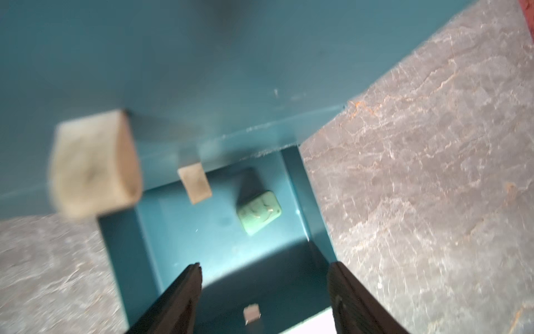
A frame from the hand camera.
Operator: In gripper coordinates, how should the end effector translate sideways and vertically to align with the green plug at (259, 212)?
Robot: Left: 0.2 inches, then down: 1.2 inches.
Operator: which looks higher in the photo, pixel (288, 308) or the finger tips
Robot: The finger tips.
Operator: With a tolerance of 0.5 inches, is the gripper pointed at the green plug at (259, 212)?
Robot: No.
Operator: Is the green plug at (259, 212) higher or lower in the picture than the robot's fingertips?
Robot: Higher.
